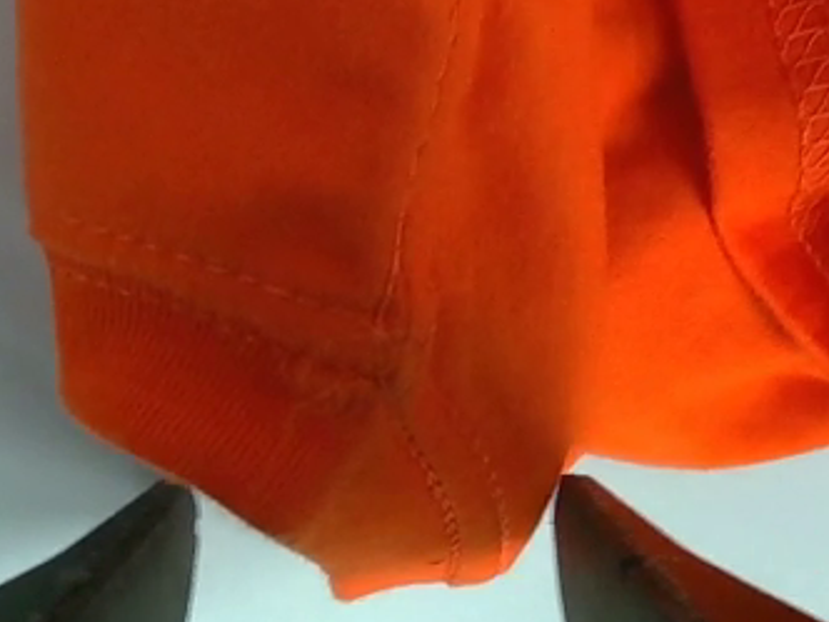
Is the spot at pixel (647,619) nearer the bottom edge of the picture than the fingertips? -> yes
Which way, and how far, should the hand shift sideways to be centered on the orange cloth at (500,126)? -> 1.7 cm right
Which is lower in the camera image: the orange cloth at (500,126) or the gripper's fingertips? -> the gripper's fingertips
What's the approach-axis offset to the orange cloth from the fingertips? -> about 1.4 cm
